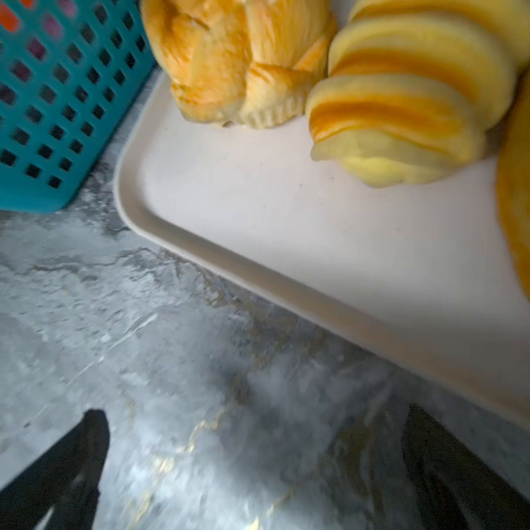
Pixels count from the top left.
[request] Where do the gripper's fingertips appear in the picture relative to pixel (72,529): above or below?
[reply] The gripper's fingertips appear above pixel (72,529) in the picture.
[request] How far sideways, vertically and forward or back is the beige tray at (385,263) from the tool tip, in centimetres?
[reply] In the tool frame, the beige tray at (385,263) is offset from the fingertips by 5.3 cm to the right, 3.2 cm up and 4.3 cm forward.
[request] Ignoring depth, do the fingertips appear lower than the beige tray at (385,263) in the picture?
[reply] Yes.
